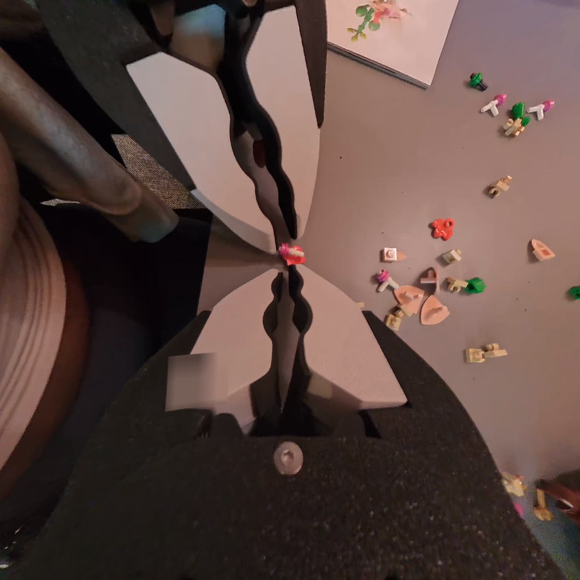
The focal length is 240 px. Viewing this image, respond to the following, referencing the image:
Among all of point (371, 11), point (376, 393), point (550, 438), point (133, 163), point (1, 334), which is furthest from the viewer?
point (133, 163)

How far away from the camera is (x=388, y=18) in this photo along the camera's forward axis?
0.629 feet

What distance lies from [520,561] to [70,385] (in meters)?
0.221

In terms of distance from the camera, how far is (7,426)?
129 mm

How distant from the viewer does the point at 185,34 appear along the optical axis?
0.312ft

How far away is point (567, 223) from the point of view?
17.5 centimetres

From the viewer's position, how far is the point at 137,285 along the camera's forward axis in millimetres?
232

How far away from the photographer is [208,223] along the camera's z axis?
309mm

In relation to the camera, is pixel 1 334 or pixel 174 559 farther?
pixel 1 334

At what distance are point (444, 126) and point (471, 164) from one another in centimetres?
3.5

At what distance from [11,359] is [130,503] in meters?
0.148

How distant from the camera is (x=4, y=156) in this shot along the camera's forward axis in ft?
0.410

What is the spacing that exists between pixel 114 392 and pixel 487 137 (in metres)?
0.350

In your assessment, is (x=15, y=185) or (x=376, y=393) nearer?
(x=376, y=393)

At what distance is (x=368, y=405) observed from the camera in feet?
0.207

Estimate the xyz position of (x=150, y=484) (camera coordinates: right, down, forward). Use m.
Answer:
(-0.026, 0.036, 0.045)

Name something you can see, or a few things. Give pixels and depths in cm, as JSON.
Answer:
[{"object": "white booklet", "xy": [392, 40], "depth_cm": 18.8}]

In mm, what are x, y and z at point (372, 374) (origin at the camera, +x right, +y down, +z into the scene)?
(24, 24, 71)
